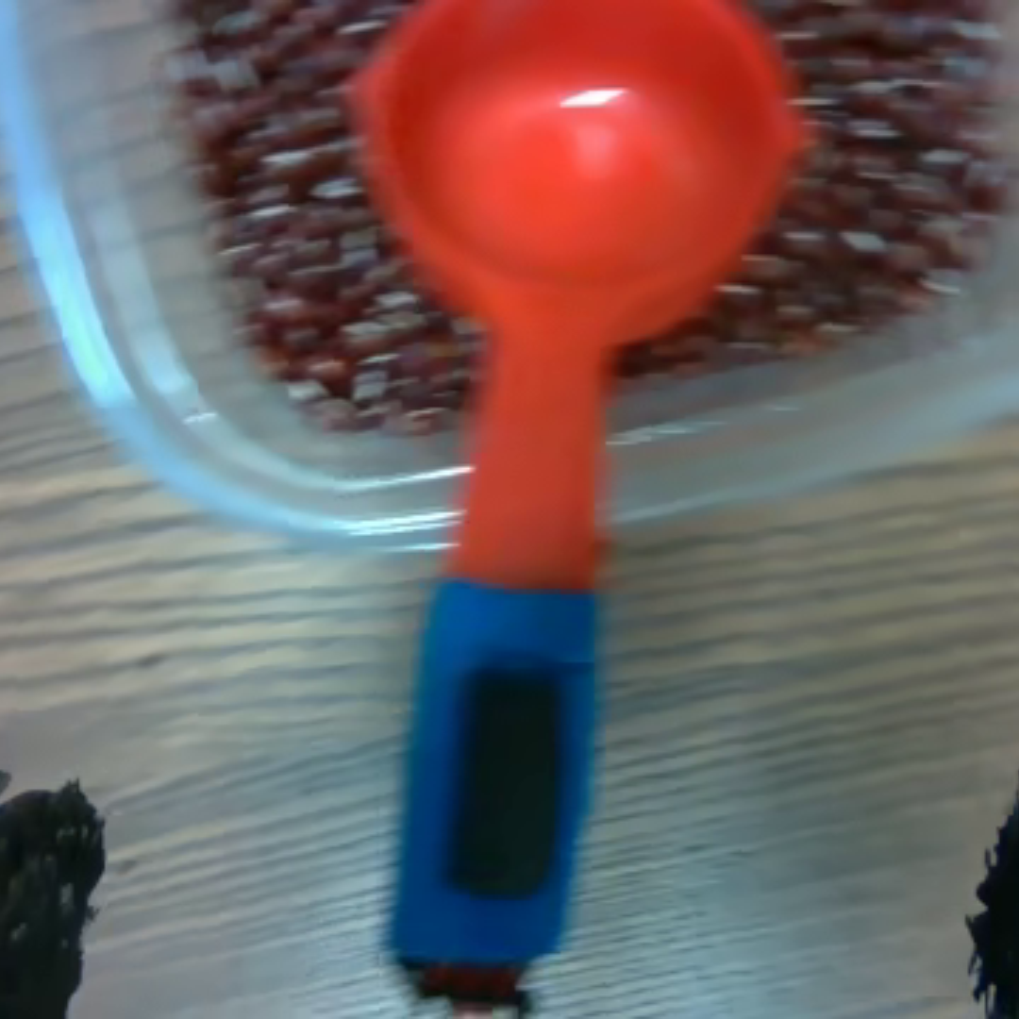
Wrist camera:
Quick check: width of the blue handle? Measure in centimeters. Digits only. 2.2
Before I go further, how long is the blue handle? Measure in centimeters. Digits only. 4.5
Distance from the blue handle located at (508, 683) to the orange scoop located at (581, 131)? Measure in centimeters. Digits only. 10.1
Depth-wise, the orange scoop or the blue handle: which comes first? blue handle
